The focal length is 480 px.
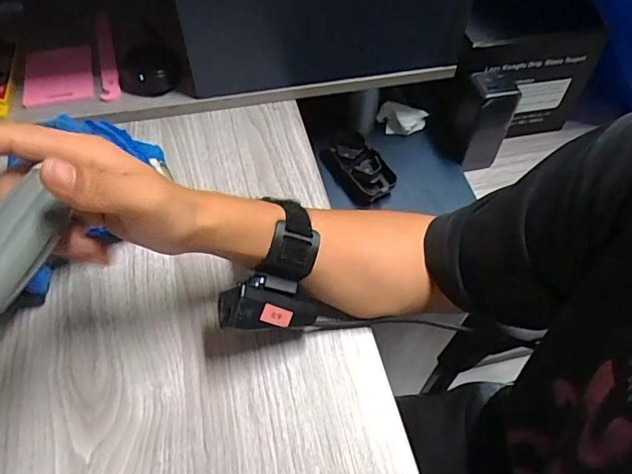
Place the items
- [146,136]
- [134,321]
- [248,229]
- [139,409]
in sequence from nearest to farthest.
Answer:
1. [248,229]
2. [139,409]
3. [134,321]
4. [146,136]

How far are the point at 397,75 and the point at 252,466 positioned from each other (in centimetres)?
43.5

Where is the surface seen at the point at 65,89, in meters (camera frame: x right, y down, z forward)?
(-0.266, -0.157, 0.522)

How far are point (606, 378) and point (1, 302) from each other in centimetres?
31.3

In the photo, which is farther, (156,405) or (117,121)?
(117,121)

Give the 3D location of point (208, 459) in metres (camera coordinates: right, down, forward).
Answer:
(-0.074, 0.153, 0.340)

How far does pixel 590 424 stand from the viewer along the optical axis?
276 millimetres

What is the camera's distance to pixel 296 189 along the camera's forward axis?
0.476 meters

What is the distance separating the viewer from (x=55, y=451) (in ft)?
1.119

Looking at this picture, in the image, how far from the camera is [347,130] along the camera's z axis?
628 millimetres

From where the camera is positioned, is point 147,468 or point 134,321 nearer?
point 147,468

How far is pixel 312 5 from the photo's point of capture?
521 millimetres

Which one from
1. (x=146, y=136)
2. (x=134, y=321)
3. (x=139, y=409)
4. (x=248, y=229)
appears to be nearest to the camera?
(x=248, y=229)

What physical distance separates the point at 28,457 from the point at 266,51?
1.471 feet

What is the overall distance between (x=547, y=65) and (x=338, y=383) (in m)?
0.477

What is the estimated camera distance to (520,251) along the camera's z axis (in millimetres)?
319

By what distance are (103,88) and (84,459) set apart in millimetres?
376

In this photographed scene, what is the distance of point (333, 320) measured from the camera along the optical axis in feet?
1.290

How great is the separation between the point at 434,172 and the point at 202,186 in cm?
31.4

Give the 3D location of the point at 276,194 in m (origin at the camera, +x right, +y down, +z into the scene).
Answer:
(-0.039, -0.042, 0.475)

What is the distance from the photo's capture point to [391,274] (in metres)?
0.369

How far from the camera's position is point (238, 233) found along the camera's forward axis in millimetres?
319

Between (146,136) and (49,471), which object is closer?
(49,471)
